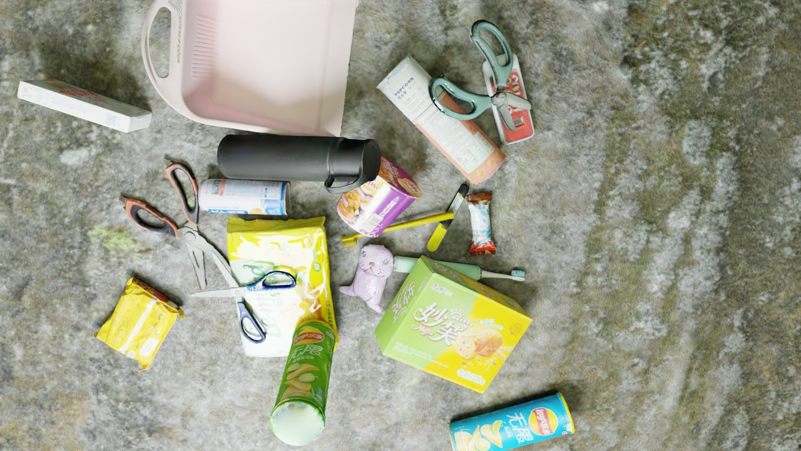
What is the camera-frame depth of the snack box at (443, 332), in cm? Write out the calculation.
Opposite edges: (393, 299), (508, 356)
Actual size parallel to the image plane ≈ 20.9 cm
Size in pixels = √((508 − 393)² + (356 − 299)²) = 128 px
Focal length ≈ 570 px
Depth = focal length × actual size ÷ size in pixels = 570 × 20.9 ÷ 128 = 93.1 cm
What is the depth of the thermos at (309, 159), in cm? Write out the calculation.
Opposite edges: (217, 159), (380, 167)
Actual size parallel to the image plane ≈ 23.6 cm
Size in pixels = √((380 − 217)² + (167 − 159)²) = 163 px
Depth = focal length × actual size ÷ size in pixels = 570 × 23.6 ÷ 163 = 82.5 cm
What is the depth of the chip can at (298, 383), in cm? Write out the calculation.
Opposite edges: (309, 321), (294, 445)
Actual size parallel to the image plane ≈ 18.0 cm
Size in pixels = √((309 − 294)² + (445 − 321)²) = 125 px
Depth = focal length × actual size ÷ size in pixels = 570 × 18.0 ÷ 125 = 82.1 cm
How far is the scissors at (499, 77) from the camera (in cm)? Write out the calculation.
Opposite edges: (500, 30), (440, 110)
Actual size parallel to the image plane ≈ 14.8 cm
Size in pixels = √((500 − 440)² + (110 − 30)²) = 100 px
Depth = focal length × actual size ÷ size in pixels = 570 × 14.8 ÷ 100 = 84.4 cm
